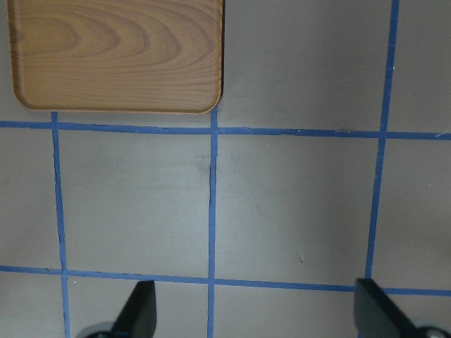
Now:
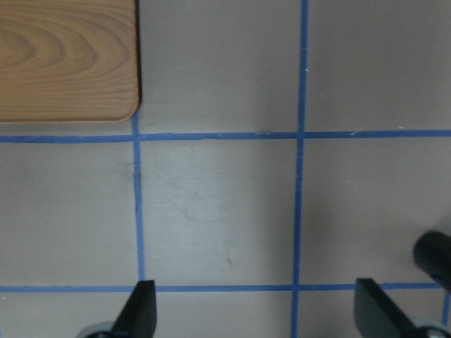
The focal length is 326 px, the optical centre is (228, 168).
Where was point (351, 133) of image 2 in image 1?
[436, 135]
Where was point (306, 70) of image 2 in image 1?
[393, 68]
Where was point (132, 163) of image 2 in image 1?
[208, 156]
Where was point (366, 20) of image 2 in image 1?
out of view
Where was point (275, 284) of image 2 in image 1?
[345, 284]
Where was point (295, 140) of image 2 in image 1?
[377, 139]
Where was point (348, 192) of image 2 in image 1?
[428, 195]
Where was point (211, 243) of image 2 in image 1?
[283, 240]
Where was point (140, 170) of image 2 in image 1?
[216, 163]
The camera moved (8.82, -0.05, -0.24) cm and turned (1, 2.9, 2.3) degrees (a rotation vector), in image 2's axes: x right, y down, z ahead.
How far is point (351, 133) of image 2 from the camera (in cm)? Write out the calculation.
In image 1: (436, 135)
Lens distortion: small
Without the rotation = (436, 135) rotated by (-1, -2.9, -2.3) degrees = (412, 134)
Shift in x = 412 - 351 = 61 px
Pixels from centre = 412 - 228 = 184 px
Depth = (focal length * move right - pixels from centre * move ahead) / shift = (326 * 8.82 - 184 * (-0.24)) / 61 = (2875.32 - (-44.16)) / 61 = 2919.48 / 61 = 47.9 cm
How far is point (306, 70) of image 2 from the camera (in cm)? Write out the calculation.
In image 1: (393, 68)
Lens distortion: small
Without the rotation = (393, 68) rotated by (-1, -2.9, -2.3) degrees = (368, 70)
Shift in x = 368 - 306 = 62 px
Pixels from centre = 368 - 228 = 140 px
Depth = (focal length * move right - pixels from centre * move ahead) / shift = (326 * 8.82 - 140 * (-0.24)) / 62 = (2875.32 - (-33.6)) / 62 = 2908.92 / 62 = 46.9 cm
